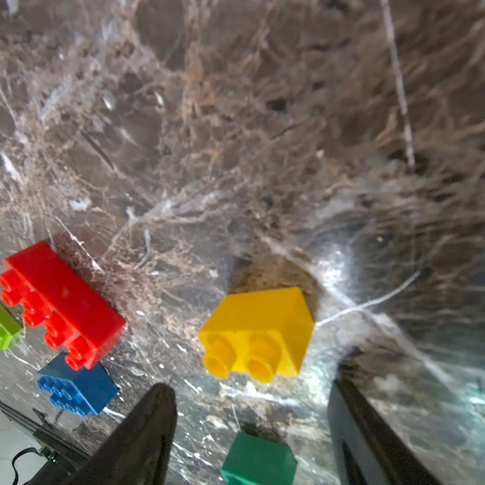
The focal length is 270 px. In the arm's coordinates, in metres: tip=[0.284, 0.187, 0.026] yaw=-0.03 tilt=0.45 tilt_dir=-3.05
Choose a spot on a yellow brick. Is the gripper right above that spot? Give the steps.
Yellow brick: at (257, 332)
Spot straight below the gripper: (273, 356)
Gap right in the image ≈ 0.001 m
Gap up in the image ≈ 0.030 m
Image right, in the arm's axes = (cos(yaw), sin(yaw)) = (cos(-0.03), sin(-0.03)) = (1.000, -0.030)
Image up, in the arm's axes = (-sin(yaw), cos(yaw)) = (0.030, 1.000)
Move = gap right × image right + gap up × image up = 0.001 × (1.000, -0.030) + 0.030 × (0.030, 1.000) = (0.002, 0.030) m
Goal = tip + move = (0.284, 0.187) + (0.002, 0.030) = (0.286, 0.217) m
Distance to move = √(0.002² + 0.030²) = 0.030 m
Lined up (within 0.02 m)? 0.030 ≥ 0.02, so no
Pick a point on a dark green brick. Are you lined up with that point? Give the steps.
Dark green brick: at (257, 460)
Spot straight below the gripper: (273, 356)
Gap right in the image ≈ -0.002 m
Gap up in the image ≈ -0.063 m
Image right, in the arm's axes = (cos(yaw), sin(yaw)) = (cos(-0.03), sin(-0.03)) = (1.000, -0.030)
Image up, in the arm's axes = (-sin(yaw), cos(yaw)) = (0.030, 1.000)
Move = gap right × image right + gap up × image up = -0.002 × (1.000, -0.030) + (-0.063) × (0.030, 1.000) = (-0.004, -0.063) m
Goal = tip + move = (0.284, 0.187) + (-0.004, -0.063) = (0.280, 0.124) m
Distance to move = √((-0.004)² + (-0.063)²) = 0.063 m
Lined up (within 0.02 m)? 0.063 ≥ 0.02, so no
